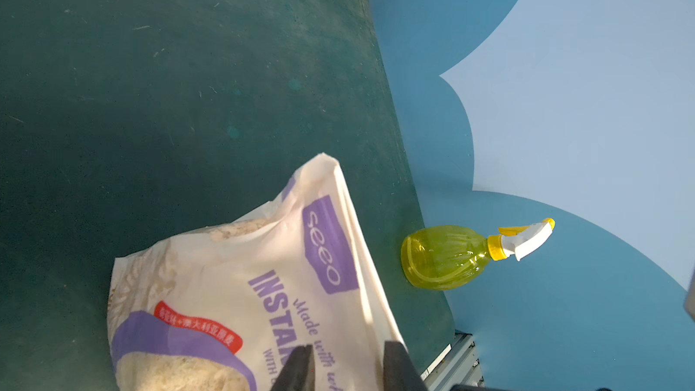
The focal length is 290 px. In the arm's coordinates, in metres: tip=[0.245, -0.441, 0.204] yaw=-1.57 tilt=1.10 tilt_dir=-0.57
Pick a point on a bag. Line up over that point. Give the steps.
Bag: at (191, 294)
Going straight down, the gripper lands at: (350, 344)
Error right in the image ≈ -0.028 m
Error up in the image ≈ 0.015 m
Image right, in the arm's axes = (cos(yaw), sin(yaw)) = (cos(-1.57), sin(-1.57)) = (0.001, -1.000)
Image up, in the arm's axes = (-sin(yaw), cos(yaw)) = (1.000, 0.001)
Move = error right × image right + error up × image up = -0.028 × (0.001, -1.000) + 0.015 × (1.000, 0.001) = (0.015, 0.028) m
Goal = tip + move = (0.245, -0.441) + (0.015, 0.028) = (0.260, -0.413) m
Distance to move = √(0.015² + 0.028²) = 0.032 m
Lined up to begin with (within 0.02 m)? 0.032 ≥ 0.02, so no
